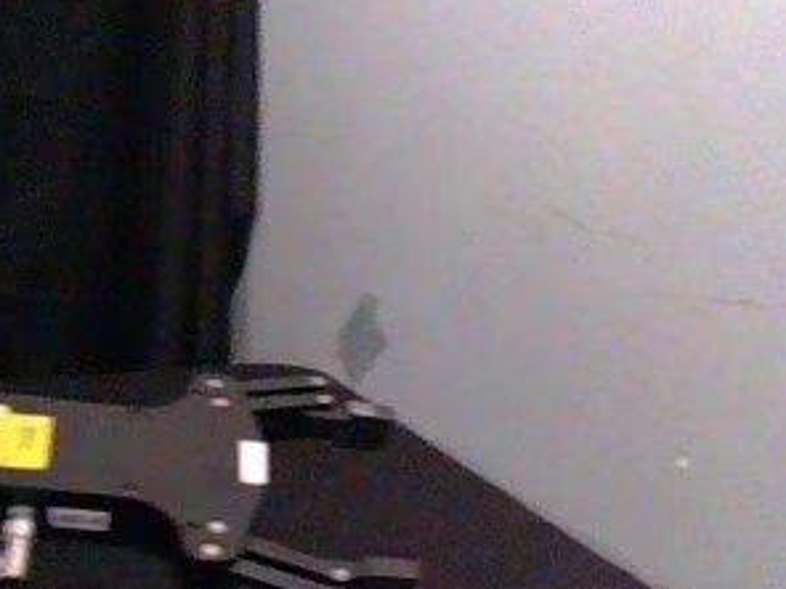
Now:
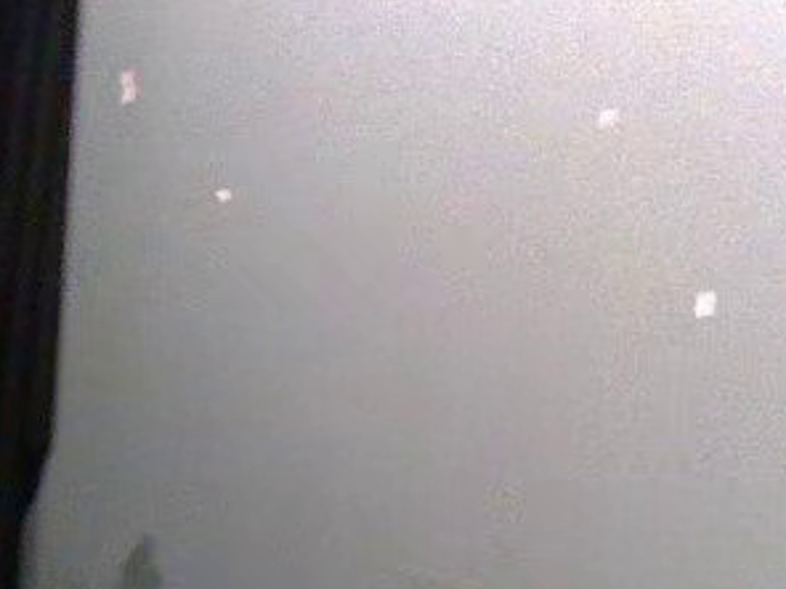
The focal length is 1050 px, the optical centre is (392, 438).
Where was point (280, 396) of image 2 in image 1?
[519, 111]
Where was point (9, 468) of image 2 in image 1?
[215, 240]
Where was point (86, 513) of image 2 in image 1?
[298, 281]
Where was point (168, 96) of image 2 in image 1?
out of view
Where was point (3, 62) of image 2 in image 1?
out of view
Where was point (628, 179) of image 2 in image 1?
out of view
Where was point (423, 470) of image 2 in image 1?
[707, 167]
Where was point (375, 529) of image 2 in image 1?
[644, 246]
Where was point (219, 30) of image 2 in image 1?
out of view
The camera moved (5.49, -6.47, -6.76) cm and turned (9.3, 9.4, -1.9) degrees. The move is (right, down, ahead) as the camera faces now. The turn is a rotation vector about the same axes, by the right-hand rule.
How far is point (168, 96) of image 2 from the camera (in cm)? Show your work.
In image 1: out of view, so can't triangulate
Depth by eye ≈ 85.8 cm
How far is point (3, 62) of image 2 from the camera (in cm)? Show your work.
In image 1: out of view, so can't triangulate
Depth by eye ≈ 94.6 cm
